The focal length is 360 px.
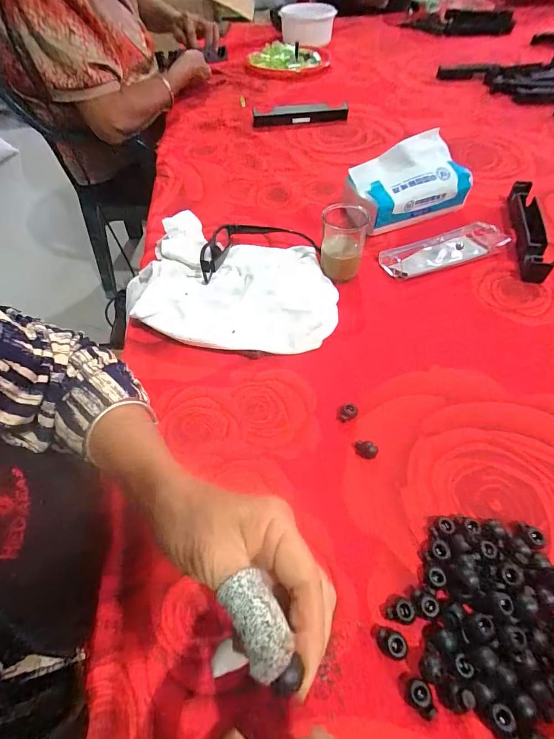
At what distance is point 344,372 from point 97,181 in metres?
0.83

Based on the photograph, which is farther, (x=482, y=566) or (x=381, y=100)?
(x=381, y=100)

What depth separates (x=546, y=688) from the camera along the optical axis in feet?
0.71

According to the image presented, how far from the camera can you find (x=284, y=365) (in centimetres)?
37.9

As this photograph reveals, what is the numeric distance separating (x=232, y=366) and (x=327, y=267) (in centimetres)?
17.2

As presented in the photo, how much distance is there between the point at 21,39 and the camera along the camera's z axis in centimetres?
63.3

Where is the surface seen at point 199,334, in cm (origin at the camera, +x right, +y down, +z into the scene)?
(-8.4, -3.8, 38.4)

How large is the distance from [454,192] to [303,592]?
0.52 m

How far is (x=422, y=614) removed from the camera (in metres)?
0.25

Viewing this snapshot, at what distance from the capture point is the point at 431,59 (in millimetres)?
841

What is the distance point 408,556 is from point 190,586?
164mm

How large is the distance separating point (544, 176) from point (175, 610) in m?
0.73

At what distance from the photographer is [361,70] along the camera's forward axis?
832mm

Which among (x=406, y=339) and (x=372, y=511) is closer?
(x=372, y=511)

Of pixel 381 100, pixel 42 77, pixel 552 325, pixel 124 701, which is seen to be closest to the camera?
pixel 124 701

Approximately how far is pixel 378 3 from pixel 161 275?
4.513 feet

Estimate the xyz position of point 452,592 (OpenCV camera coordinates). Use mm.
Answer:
(121, 153, 249)

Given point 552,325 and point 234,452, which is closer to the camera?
point 234,452

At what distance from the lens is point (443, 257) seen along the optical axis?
0.44 metres

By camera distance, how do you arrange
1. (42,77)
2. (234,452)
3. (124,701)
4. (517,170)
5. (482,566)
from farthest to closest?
1. (42,77)
2. (517,170)
3. (234,452)
4. (482,566)
5. (124,701)

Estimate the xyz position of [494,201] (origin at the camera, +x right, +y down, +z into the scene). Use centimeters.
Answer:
(32.0, -24.7, 52.1)

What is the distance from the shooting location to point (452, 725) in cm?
21.8

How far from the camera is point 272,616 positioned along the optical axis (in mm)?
172
